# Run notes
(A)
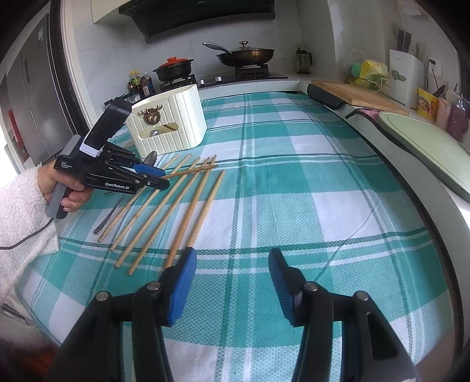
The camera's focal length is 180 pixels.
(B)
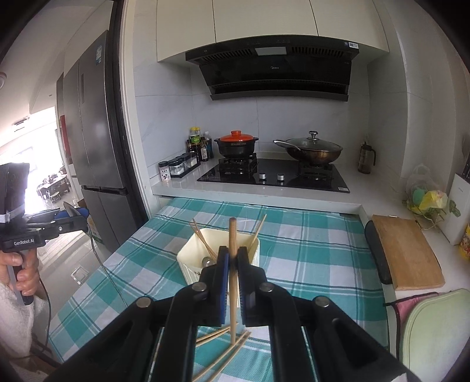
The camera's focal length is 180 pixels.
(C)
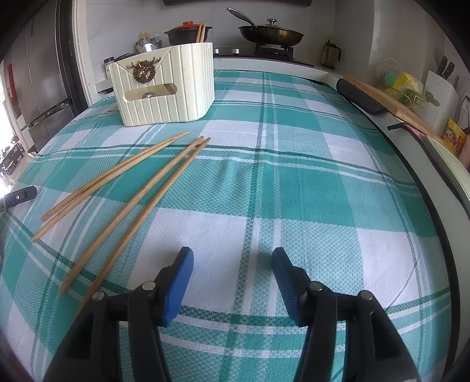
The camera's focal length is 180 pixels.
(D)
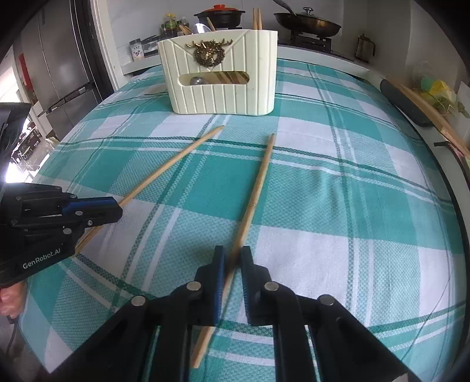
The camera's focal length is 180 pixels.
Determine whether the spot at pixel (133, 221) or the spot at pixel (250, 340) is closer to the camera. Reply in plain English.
The spot at pixel (250, 340), it seems.

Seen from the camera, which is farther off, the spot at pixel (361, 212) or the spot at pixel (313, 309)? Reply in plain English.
Probably the spot at pixel (361, 212).

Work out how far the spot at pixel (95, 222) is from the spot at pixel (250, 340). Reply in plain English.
Around 15.2 centimeters.

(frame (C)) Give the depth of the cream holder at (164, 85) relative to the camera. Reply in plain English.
21.0 centimeters or so.

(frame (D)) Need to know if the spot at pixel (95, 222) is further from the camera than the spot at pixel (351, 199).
No

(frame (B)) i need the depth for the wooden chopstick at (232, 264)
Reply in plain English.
The depth is 11.4 centimeters.

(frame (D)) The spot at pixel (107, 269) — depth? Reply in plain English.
The spot at pixel (107, 269) sits about 12.2 centimeters away.

